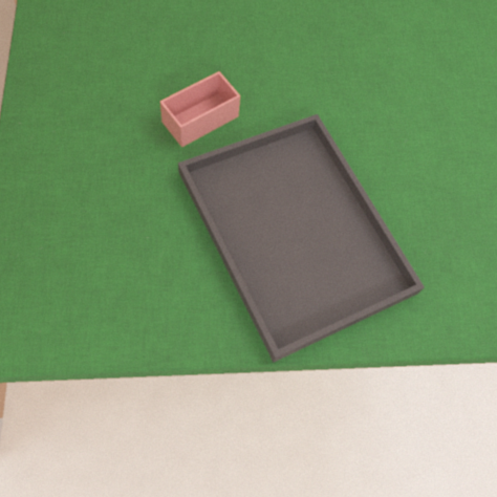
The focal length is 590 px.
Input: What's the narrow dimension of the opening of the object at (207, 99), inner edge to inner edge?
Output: 4 centimetres.
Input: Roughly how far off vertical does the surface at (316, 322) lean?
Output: 90°.
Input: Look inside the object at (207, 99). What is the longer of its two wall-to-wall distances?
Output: 8 centimetres.
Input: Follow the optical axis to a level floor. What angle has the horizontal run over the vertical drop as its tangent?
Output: 25°.
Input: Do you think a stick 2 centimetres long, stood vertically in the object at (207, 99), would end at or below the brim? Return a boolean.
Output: True
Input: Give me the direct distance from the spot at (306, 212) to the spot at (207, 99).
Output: 20 centimetres.
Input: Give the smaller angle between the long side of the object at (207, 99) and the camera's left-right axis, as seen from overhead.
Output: 36°.
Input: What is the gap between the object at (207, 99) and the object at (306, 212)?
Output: 3 centimetres.
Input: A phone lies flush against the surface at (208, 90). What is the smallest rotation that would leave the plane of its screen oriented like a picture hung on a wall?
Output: 0°.
